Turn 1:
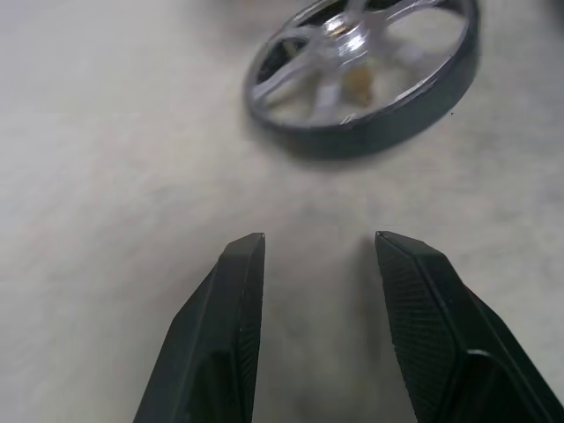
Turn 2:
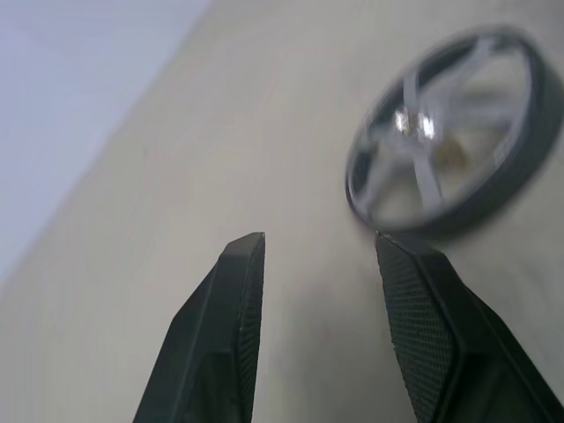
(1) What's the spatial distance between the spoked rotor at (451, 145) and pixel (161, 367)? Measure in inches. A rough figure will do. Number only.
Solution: 5
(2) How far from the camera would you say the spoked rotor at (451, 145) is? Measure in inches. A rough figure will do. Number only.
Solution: 5
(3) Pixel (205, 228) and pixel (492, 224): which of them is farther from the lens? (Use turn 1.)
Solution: pixel (205, 228)
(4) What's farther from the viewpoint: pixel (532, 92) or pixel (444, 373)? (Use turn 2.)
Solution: pixel (532, 92)
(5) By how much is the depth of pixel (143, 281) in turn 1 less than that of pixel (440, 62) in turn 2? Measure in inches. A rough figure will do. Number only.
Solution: 1
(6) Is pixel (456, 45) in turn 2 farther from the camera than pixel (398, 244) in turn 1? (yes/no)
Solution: yes
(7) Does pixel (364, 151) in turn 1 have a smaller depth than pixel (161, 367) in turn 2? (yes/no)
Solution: no
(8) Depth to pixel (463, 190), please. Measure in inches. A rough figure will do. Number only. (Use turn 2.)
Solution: 5
